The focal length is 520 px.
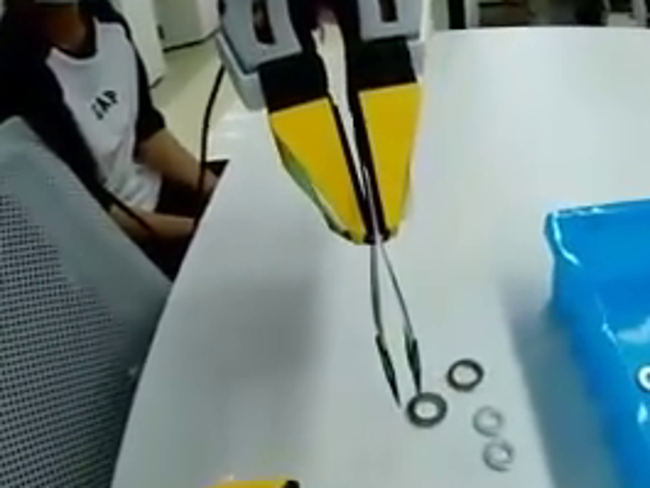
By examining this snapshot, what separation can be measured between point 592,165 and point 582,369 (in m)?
0.207

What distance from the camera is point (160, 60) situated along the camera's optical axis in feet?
11.105

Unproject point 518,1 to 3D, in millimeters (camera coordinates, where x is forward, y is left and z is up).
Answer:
(2765, -1088, 1508)

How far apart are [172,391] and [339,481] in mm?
113

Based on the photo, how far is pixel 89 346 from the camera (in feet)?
0.977

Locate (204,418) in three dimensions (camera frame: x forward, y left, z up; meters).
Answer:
(0.257, 0.067, -0.088)

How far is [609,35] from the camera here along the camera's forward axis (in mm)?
621

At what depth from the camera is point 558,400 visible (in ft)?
0.712

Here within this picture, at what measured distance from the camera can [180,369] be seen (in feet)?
0.945

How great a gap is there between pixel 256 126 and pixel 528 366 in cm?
38.5

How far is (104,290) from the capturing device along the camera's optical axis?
0.320 metres

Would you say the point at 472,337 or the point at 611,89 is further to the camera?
the point at 611,89

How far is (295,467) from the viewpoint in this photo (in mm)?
225

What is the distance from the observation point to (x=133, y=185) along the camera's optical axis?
864 mm

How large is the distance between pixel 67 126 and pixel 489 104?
0.557m

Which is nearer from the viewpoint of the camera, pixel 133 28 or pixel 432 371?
pixel 432 371

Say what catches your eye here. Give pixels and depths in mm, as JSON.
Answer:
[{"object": "washer", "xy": [425, 408], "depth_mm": 233}]

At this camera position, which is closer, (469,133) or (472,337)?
(472,337)
